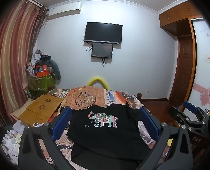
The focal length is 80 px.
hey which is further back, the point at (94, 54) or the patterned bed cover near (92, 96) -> the point at (94, 54)
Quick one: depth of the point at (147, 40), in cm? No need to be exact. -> 147 cm
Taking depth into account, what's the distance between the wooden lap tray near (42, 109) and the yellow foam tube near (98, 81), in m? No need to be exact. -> 1.26 m
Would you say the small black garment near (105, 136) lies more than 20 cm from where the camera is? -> yes
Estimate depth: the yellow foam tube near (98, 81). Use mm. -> 1707 mm
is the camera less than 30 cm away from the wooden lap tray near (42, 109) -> no
